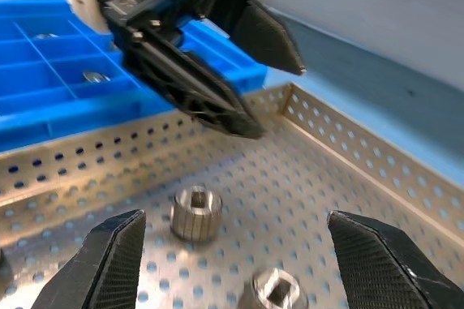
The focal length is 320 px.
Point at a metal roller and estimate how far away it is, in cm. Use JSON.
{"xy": [196, 216], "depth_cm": 20.7}
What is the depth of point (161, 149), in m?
0.276
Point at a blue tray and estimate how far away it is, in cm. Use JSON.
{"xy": [19, 66], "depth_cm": 28.0}
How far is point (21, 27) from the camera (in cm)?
34.7
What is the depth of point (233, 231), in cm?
23.4
